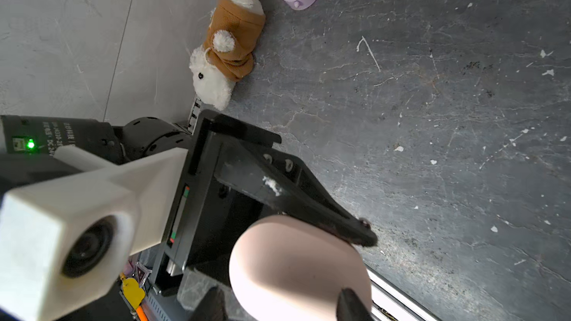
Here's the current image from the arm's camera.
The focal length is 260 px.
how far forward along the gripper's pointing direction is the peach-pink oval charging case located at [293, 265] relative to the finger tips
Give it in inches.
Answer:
0.5 inches.
